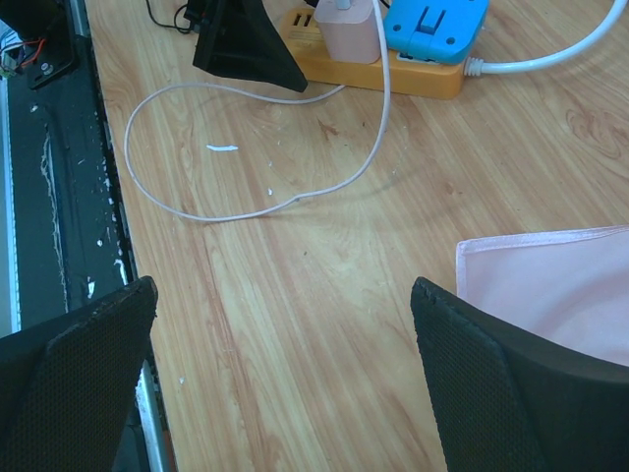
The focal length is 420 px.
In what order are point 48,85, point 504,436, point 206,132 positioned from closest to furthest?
point 504,436
point 206,132
point 48,85

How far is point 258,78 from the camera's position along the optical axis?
0.320 metres

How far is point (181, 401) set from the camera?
1.027 ft

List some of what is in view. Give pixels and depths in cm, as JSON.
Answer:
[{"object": "pink cloth", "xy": [593, 286], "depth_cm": 25.6}]

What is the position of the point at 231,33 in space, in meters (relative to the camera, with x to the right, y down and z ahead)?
(-0.057, -0.139, 0.286)

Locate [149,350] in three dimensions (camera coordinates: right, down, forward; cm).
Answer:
(-13.6, 9.4, 34.3)

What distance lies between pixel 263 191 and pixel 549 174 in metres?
0.212

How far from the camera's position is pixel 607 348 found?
9.60 inches

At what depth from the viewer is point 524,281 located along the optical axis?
0.879 ft

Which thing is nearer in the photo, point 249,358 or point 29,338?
point 29,338

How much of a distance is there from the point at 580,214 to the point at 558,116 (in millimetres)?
75

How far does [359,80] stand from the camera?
1.141ft

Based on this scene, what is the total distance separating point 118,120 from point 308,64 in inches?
8.67

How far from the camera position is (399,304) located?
0.292 meters

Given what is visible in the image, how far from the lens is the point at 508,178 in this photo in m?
0.298

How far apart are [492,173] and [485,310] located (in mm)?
99

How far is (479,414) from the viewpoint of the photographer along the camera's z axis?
0.313 ft

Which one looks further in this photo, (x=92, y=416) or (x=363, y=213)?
(x=363, y=213)
